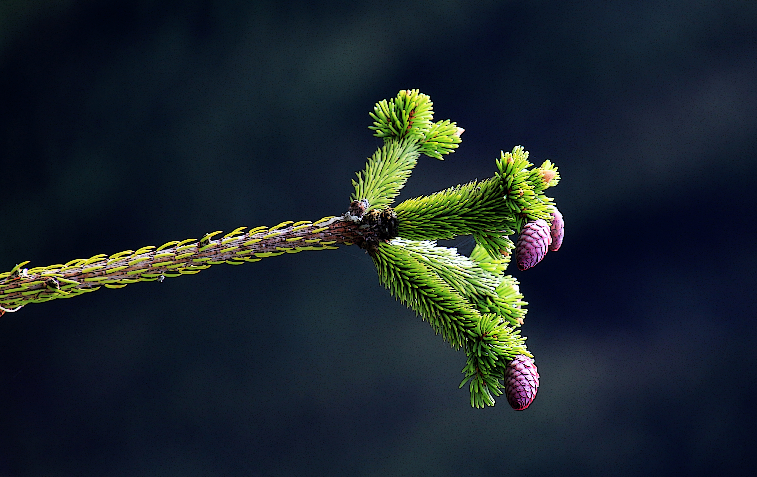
- To pick up the pink spruce cone at (521,381), how wide is it across?
- Roughly 16 mm
- Tell me how long the pink spruce cone at (521,381) is, end to end.
- Roughly 26 mm
- Guess how far the pink spruce cone at (521,381) is from the lens.
- Roughly 428 mm
